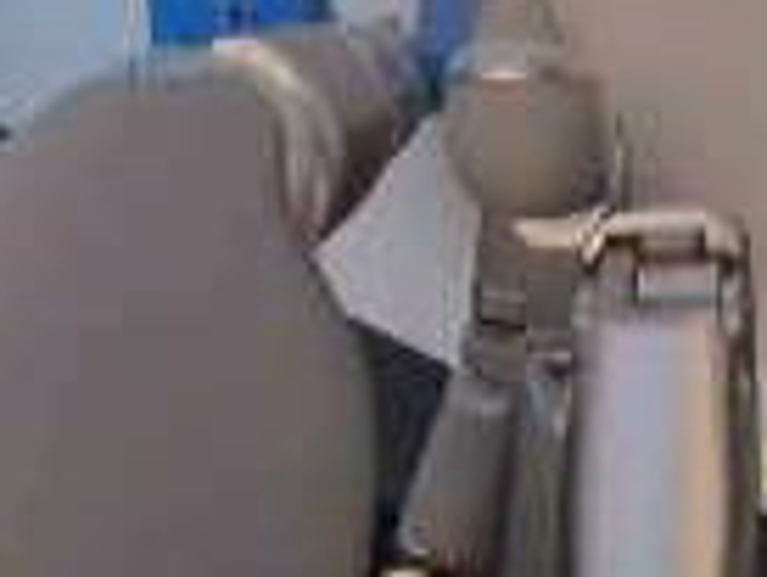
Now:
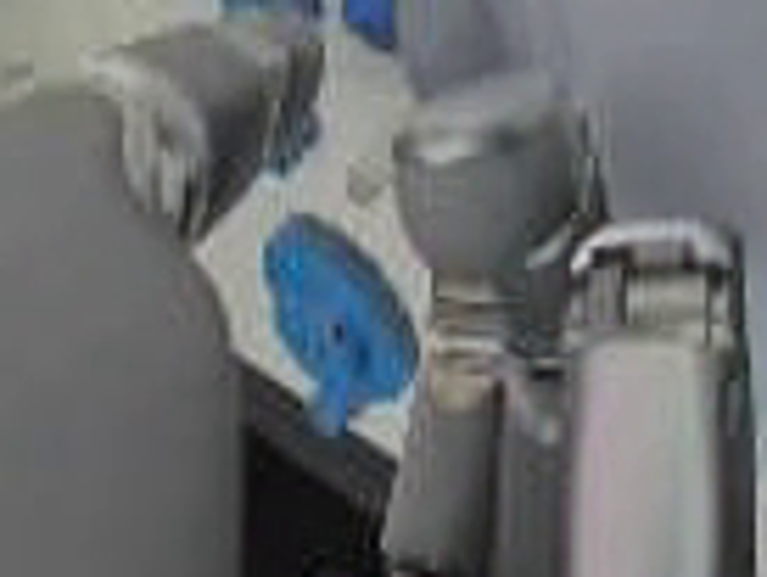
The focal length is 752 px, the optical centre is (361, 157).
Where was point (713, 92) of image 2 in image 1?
out of view
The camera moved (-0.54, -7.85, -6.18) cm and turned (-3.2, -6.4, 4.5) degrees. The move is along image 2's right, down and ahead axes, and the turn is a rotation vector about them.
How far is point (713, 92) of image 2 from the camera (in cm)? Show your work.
Match in image 1: out of view, so can't triangulate
Depth ≈ 12.4 cm
